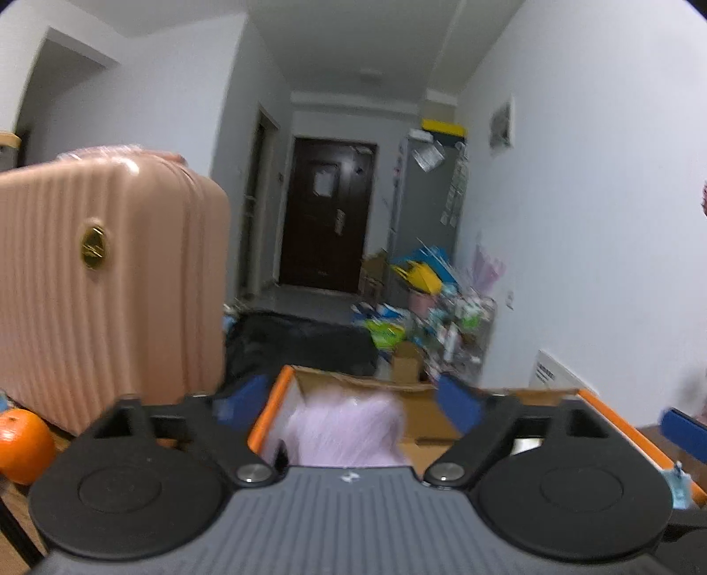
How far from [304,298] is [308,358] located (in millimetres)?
3188

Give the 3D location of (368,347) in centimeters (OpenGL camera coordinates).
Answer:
(4.8, -15.2, -96.9)

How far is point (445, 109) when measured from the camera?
3.023m

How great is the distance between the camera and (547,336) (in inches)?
45.70

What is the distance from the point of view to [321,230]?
175.18 inches

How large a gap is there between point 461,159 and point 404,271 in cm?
109.3

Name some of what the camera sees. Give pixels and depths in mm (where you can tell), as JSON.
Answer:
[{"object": "orange", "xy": [22, 445]}, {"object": "pink ribbed suitcase", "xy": [102, 274], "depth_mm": 159}, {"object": "black bag", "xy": [301, 341], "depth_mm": 1006}, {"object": "orange-edged cardboard box", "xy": [426, 420], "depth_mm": 308}]

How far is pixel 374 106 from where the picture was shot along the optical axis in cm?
383.1

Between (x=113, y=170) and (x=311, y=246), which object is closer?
(x=113, y=170)

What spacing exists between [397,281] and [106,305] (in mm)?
2600

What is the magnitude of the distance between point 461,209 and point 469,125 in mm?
768

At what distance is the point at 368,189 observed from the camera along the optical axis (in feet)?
14.197

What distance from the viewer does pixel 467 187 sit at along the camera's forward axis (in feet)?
8.197

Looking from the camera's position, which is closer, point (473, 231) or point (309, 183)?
point (473, 231)

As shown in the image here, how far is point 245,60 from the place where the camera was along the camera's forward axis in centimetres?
219.1

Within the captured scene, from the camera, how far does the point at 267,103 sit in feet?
9.989

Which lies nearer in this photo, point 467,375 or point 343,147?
point 467,375

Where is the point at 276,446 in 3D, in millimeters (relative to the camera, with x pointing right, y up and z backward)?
(-52, -104, -207)
